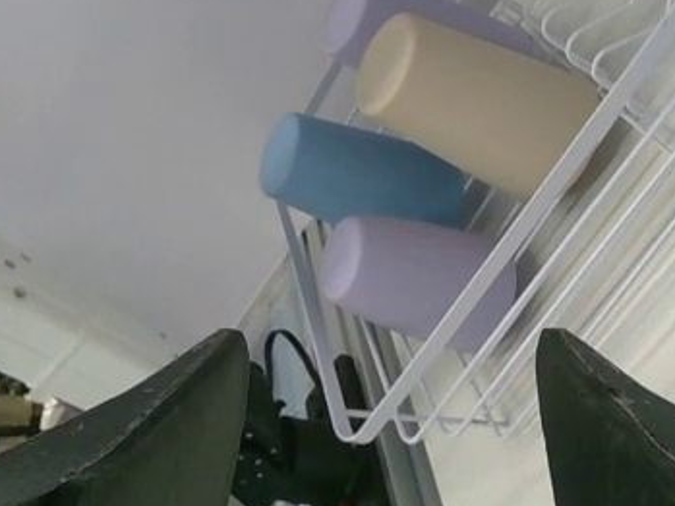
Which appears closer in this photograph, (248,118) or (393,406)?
(393,406)

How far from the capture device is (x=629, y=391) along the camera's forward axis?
10.7 cm

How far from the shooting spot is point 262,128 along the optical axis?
0.75 m

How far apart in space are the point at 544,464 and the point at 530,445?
16 mm

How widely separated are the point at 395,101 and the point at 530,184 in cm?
10.5

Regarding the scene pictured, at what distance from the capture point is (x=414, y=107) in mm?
404

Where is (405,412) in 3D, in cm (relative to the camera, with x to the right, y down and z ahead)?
(5.2, 11.9, 56.8)

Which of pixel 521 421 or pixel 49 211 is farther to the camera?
pixel 49 211

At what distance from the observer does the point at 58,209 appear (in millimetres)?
774

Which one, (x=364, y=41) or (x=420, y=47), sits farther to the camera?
(x=364, y=41)

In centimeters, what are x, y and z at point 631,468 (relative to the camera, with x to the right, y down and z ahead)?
(3.5, 2.6, 8.8)

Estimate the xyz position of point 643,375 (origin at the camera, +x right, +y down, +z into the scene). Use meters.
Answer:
(0.162, 0.065, 0.388)

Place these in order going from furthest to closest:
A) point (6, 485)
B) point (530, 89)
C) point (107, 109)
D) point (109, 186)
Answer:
point (109, 186), point (107, 109), point (530, 89), point (6, 485)

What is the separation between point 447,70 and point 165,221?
0.47 m

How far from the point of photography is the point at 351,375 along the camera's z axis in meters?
0.64

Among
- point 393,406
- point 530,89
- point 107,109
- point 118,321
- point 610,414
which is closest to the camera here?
point 610,414

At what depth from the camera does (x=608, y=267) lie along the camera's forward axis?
432 millimetres

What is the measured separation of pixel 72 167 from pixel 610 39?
1.667 feet

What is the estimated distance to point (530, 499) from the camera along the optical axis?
432 millimetres

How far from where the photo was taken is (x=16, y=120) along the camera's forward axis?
0.71 meters

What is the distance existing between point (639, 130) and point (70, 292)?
0.35m

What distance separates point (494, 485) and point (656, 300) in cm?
15.6

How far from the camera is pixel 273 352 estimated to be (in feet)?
2.64
